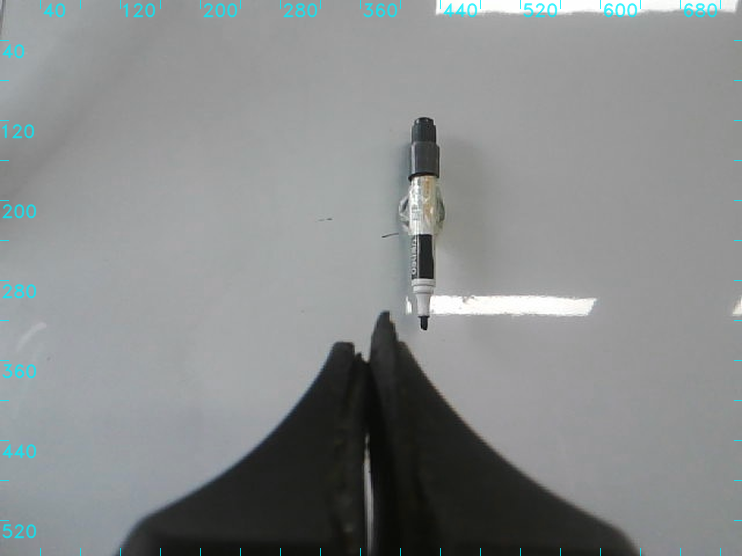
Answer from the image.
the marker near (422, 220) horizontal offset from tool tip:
right by 3.5 cm
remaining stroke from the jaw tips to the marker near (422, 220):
23.7 cm
